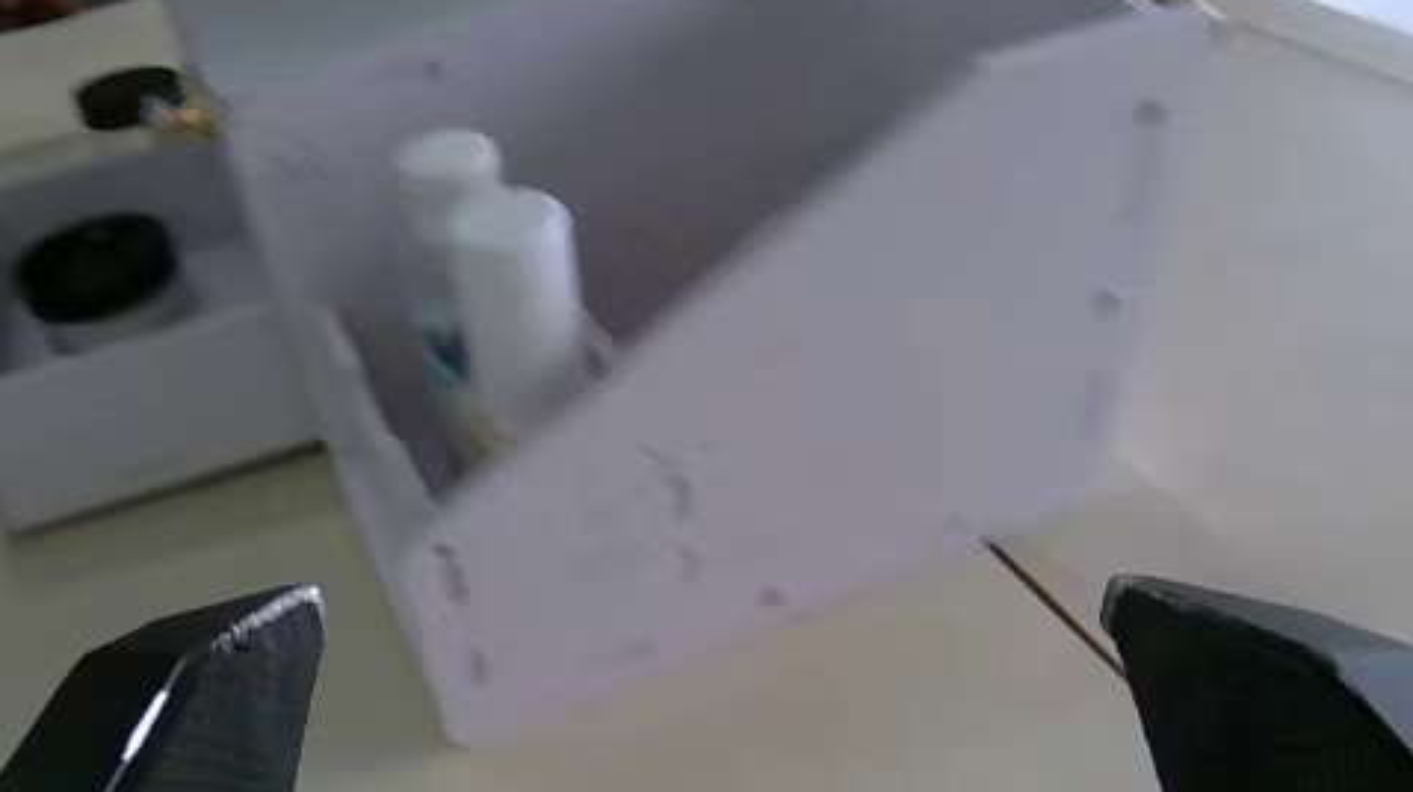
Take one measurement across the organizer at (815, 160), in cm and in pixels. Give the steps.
Actual size: about 23.3 cm
Edge pixels: (296, 350), (1204, 19)
Size in pixels = sqrt((1204 - 296)^2 + (350 - 19)^2) = 966 px
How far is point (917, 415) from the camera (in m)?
0.271
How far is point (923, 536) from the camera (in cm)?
30.0
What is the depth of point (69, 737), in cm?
6.8
